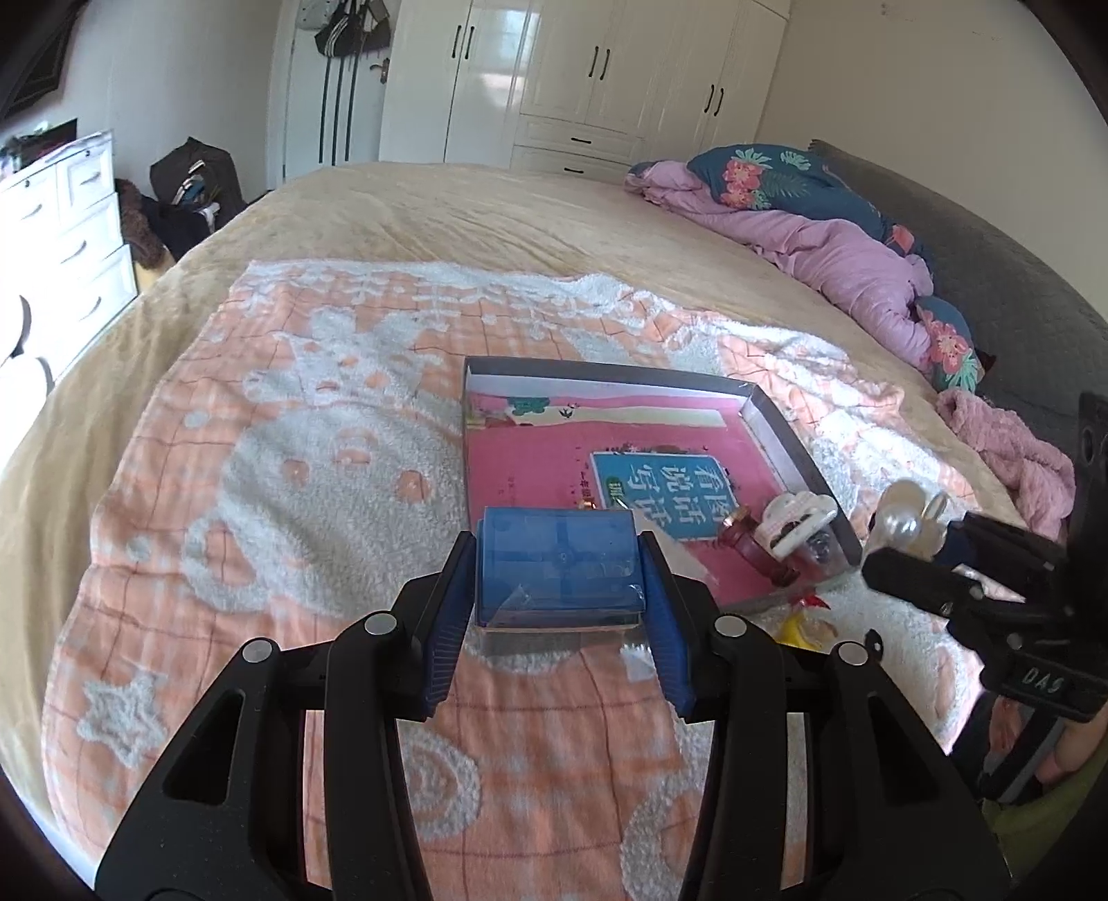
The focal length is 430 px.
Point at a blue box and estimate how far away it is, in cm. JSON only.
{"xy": [552, 567], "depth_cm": 10.0}
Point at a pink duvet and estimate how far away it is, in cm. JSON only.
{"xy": [874, 286], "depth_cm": 85.5}
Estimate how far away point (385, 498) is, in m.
0.269
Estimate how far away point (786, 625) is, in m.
0.251
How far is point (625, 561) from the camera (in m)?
0.104
